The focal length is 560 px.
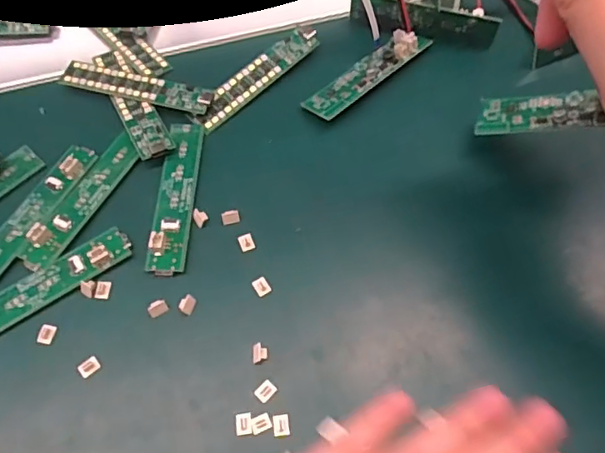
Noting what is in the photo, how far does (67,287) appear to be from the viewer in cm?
25.0

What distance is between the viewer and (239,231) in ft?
0.867

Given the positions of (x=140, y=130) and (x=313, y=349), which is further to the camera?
(x=140, y=130)

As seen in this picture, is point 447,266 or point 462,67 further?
point 462,67

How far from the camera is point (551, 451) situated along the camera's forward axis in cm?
21.1

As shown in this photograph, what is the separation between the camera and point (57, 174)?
27.2 centimetres

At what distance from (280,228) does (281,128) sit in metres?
0.057

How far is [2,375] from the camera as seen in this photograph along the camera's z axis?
0.235 metres

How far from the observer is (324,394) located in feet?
0.757

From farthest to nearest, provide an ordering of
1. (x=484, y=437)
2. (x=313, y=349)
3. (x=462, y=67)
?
(x=462, y=67) → (x=313, y=349) → (x=484, y=437)

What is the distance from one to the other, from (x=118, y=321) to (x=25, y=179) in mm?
90

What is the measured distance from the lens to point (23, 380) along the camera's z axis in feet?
0.765

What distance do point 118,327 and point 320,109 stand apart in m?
0.145

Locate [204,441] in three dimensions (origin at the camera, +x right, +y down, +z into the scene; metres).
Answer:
(-0.039, 0.086, 0.222)

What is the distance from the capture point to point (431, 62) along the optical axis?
0.310 meters

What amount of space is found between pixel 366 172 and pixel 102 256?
13.3 centimetres

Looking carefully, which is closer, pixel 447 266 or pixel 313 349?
pixel 313 349

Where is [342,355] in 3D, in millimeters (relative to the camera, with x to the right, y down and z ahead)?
(17, 55, 237)

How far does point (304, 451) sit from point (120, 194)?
0.147 meters

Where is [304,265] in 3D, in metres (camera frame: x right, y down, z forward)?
(0.001, 0.018, 0.256)

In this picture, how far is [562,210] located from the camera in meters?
0.277

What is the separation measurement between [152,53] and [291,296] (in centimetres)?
16.3

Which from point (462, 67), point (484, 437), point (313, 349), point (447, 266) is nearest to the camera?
point (484, 437)
